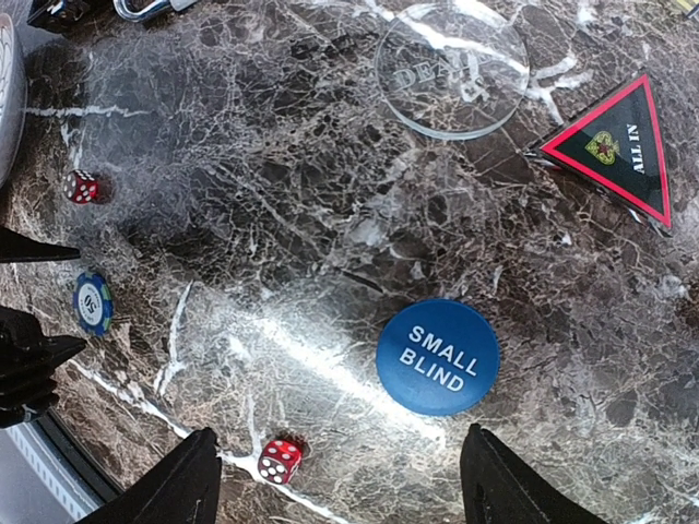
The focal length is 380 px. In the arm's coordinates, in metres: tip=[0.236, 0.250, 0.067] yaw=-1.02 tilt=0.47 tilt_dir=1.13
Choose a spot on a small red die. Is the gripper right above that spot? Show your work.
Small red die: pixel (280, 459)
Where the gripper would land: (377, 383)
Offset right in the picture ≈ -0.041 m
Offset up in the picture ≈ -0.038 m
Picture right, in the arm's axes = (cos(yaw), sin(yaw)) = (cos(-1.02), sin(-1.02)) = (0.523, -0.852)
Picture up, in the arm's axes = (-sin(yaw), cos(yaw)) = (0.852, 0.523)
Move = offset right × picture right + offset up × picture up = -0.041 × (0.523, -0.852) + (-0.038) × (0.852, 0.523) = (-0.054, 0.015) m
Goal = tip + move = (0.236, 0.250) + (-0.054, 0.015) = (0.182, 0.265) m
Length of the move = √((-0.054)² + 0.015²) = 0.056 m
Lined up (within 0.02 m)? 0.056 ≥ 0.02, so no
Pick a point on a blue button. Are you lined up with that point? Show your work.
Blue button: pixel (438, 354)
Where the gripper would land: (377, 383)
Offset right in the picture ≈ 0.024 m
Offset up in the picture ≈ 0.014 m
Picture right, in the arm's axes = (cos(yaw), sin(yaw)) = (cos(-1.02), sin(-1.02)) = (0.523, -0.852)
Picture up, in the arm's axes = (-sin(yaw), cos(yaw)) = (0.852, 0.523)
Move = offset right × picture right + offset up × picture up = 0.024 × (0.523, -0.852) + 0.014 × (0.852, 0.523) = (0.024, -0.013) m
Goal = tip + move = (0.236, 0.250) + (0.024, -0.013) = (0.260, 0.237) m
Length of the move = √(0.024² + (-0.013)²) = 0.027 m
Lined up (within 0.02 m)? 0.027 ≥ 0.02, so no
